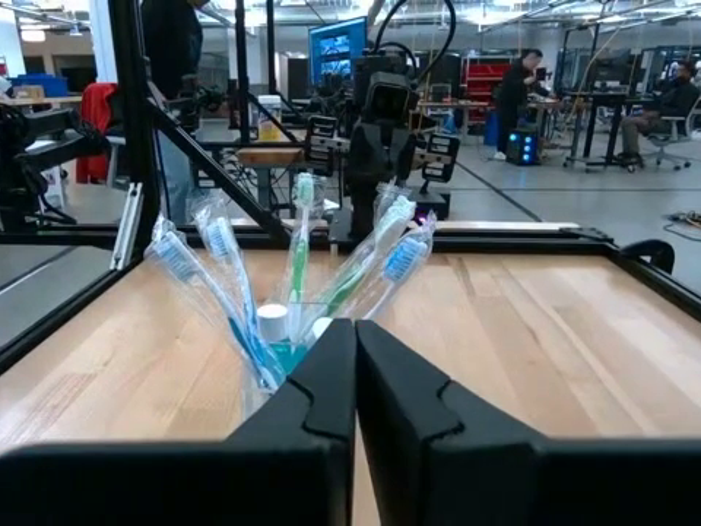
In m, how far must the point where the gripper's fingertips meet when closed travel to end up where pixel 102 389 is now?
0.379

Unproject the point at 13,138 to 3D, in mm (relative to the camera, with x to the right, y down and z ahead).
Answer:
(-543, -202, 717)

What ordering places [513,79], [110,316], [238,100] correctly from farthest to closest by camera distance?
[513,79], [238,100], [110,316]

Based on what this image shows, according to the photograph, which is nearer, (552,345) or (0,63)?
(552,345)

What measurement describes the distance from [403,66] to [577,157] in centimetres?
604.0

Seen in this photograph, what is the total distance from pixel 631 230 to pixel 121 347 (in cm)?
405.2

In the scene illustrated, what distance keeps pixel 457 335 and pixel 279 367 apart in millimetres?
254

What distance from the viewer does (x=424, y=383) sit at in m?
0.074

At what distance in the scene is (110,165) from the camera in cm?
313.6

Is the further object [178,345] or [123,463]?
[178,345]

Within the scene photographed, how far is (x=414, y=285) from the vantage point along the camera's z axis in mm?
638

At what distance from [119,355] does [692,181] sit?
621.2cm

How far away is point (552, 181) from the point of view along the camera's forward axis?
5222 mm

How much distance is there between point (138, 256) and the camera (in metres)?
0.718

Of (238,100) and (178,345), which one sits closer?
(178,345)

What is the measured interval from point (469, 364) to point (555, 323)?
14.3 cm

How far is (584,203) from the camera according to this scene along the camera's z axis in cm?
442.3

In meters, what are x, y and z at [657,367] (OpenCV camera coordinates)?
(0.284, 0.097, 0.459)

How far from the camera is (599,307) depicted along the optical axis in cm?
57.9

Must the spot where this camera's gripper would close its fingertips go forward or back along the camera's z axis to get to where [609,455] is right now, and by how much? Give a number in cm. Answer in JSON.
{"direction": "back", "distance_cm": 7.4}

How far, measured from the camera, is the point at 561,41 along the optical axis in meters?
5.210

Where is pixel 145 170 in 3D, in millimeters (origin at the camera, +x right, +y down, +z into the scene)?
(-328, -148, 730)

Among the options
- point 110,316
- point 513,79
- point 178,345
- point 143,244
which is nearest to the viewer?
point 178,345

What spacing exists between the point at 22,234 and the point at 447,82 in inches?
223.85

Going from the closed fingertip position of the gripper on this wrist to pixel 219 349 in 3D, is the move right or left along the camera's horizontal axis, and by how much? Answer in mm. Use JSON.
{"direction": "left", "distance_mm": 134}

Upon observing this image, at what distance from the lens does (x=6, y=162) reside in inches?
28.09

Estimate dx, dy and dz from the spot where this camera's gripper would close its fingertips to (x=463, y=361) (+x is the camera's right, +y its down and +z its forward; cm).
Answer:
(10.5, 7.6, 35.1)
